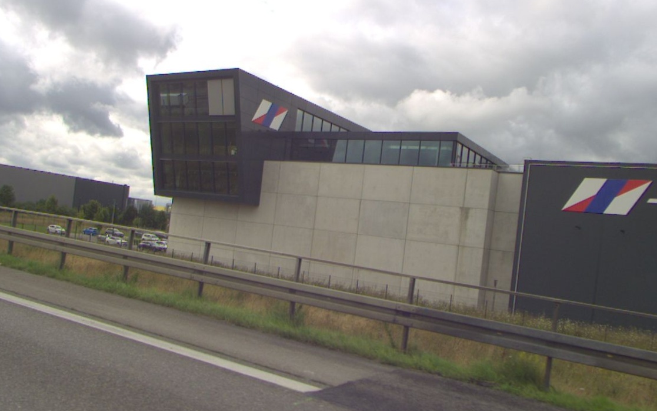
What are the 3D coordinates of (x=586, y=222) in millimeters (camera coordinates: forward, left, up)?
(56334, -24741, -1563)

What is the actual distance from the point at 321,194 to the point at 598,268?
3225 centimetres

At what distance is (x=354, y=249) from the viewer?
6918 centimetres

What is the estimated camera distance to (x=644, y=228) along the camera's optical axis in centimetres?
5378

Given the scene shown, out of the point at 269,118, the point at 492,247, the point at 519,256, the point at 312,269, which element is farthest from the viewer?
the point at 269,118

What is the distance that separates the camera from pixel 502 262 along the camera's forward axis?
2454 inches

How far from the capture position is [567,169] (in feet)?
189

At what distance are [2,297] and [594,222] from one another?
56356 millimetres

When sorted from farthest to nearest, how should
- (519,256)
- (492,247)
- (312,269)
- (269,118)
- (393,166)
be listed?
1. (269,118)
2. (312,269)
3. (393,166)
4. (492,247)
5. (519,256)

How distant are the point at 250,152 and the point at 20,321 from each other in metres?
68.9

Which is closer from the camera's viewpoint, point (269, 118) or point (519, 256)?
point (519, 256)

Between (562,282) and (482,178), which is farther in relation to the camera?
(482,178)

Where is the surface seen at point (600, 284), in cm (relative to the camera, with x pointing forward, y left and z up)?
(5511, -2568, -713)

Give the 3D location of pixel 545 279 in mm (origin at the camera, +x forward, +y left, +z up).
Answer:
(57723, -21470, -7089)

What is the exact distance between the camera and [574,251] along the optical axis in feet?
186

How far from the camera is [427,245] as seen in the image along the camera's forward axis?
6434 centimetres

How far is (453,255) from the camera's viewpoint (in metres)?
62.7

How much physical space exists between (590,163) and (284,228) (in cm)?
3638

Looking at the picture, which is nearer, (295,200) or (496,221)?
(496,221)

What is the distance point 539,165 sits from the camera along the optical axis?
59224 mm

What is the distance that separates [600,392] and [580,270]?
3763 cm

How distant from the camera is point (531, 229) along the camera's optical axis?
58.9m

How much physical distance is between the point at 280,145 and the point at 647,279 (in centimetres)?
4676
